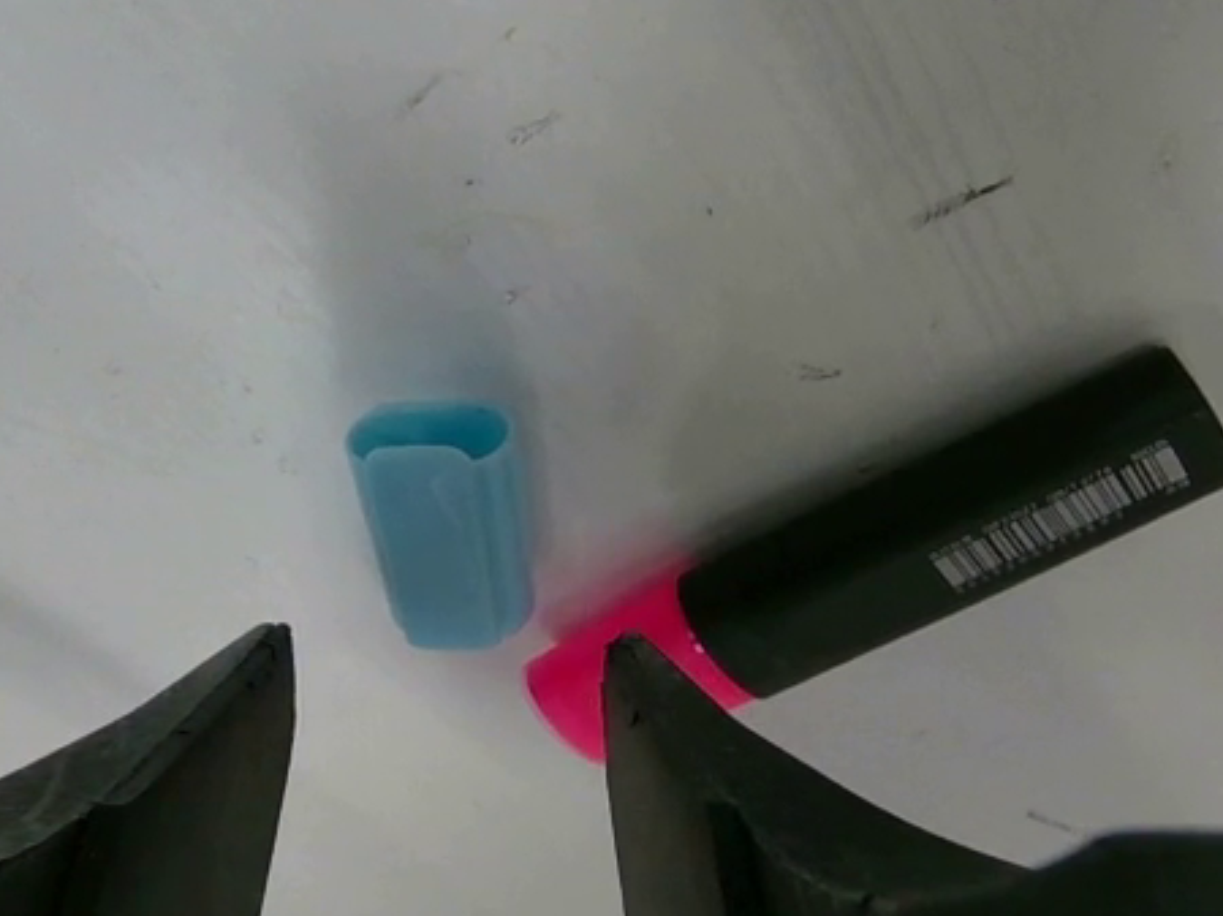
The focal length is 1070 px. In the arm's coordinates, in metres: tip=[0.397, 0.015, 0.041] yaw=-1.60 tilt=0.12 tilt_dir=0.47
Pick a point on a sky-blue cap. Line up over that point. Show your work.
Sky-blue cap: at (441, 479)
Going straight down, the gripper lands at: (449, 600)
Offset right in the picture ~ -0.001 m
Offset up in the picture ~ 0.022 m
Picture right, in the arm's axes = (cos(yaw), sin(yaw)) = (cos(-1.60), sin(-1.60)) = (-0.029, -1.000)
Picture up, in the arm's axes = (-sin(yaw), cos(yaw)) = (1.000, -0.029)
Move = offset right * picture right + offset up * picture up = -0.001 * (-0.029, -1.000) + 0.022 * (1.000, -0.029) = (0.022, 0.000) m
New position = tip + move = (0.397, 0.015) + (0.022, 0.000) = (0.419, 0.015) m
Length of the move = sqrt(0.022**2 + 0.000**2) = 0.022 m
Lined up before the move (within 0.02 m)? 0.022 >= 0.02, so no
